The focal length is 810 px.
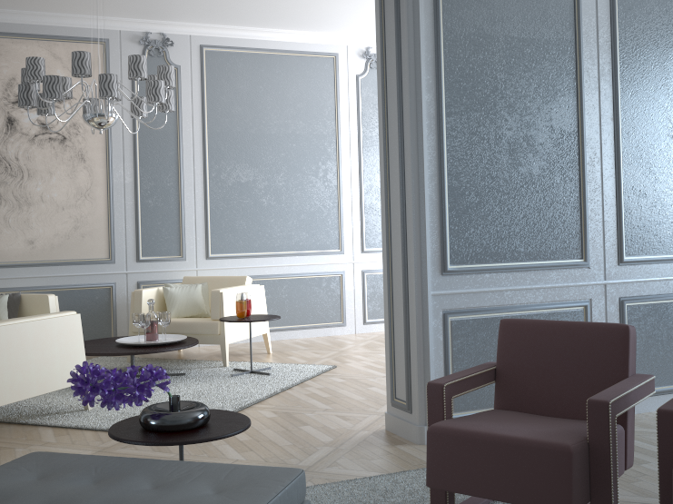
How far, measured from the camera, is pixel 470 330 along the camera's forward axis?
144 inches

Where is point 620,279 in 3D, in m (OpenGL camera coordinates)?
(1.40, -0.13, -4.00)

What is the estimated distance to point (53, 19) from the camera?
634 cm

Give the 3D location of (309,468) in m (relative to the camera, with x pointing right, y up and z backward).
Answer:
(-0.11, -0.87, -3.26)

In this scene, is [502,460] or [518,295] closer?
[502,460]

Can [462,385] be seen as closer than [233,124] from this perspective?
Yes

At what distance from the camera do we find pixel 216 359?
243 inches

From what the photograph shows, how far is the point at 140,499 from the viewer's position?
1794mm

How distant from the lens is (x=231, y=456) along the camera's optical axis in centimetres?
346

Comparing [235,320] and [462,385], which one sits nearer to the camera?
[462,385]

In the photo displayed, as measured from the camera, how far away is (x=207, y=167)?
270 inches

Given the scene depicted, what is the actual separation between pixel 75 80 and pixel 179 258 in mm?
1674

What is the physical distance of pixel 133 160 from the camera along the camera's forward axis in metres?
6.63

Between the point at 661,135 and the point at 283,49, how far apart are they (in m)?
3.90

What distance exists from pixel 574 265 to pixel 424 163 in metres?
0.94

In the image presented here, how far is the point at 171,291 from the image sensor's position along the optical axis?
618cm

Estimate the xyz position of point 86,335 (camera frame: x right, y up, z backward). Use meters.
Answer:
(-2.02, -0.67, -6.49)

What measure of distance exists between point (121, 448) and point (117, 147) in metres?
3.51

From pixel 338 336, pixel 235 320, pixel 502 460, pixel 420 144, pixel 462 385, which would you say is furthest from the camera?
pixel 338 336

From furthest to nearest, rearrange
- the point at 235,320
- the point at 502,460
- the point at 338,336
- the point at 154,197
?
1. the point at 338,336
2. the point at 154,197
3. the point at 235,320
4. the point at 502,460

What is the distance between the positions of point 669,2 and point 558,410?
2515 millimetres

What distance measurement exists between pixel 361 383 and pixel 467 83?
2.15 meters

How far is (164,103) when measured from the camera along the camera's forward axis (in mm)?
5310
